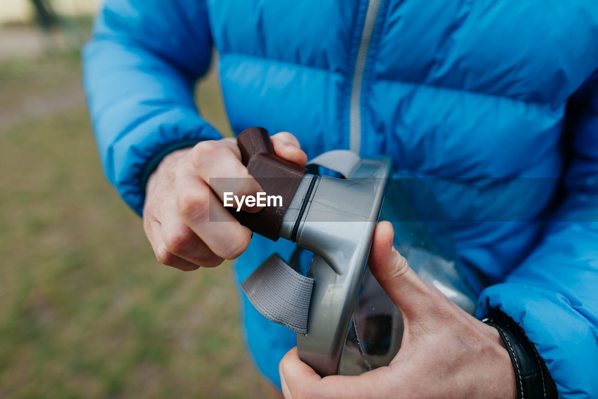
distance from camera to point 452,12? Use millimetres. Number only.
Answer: 307
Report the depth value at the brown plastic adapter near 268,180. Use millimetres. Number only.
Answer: 250
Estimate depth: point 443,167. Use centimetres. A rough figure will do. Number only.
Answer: 35
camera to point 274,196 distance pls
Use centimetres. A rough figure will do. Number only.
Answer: 25
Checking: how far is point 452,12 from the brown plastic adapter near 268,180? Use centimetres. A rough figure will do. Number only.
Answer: 19
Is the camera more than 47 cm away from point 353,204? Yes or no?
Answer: No.
